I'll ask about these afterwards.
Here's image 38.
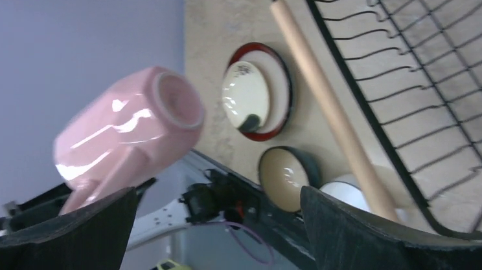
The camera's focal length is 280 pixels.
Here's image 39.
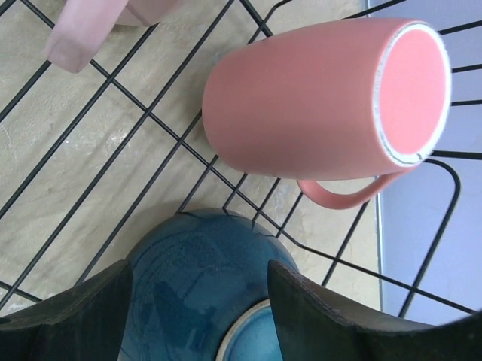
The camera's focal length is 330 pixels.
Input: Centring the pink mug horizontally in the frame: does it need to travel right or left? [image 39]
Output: left
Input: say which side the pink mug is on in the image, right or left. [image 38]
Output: left
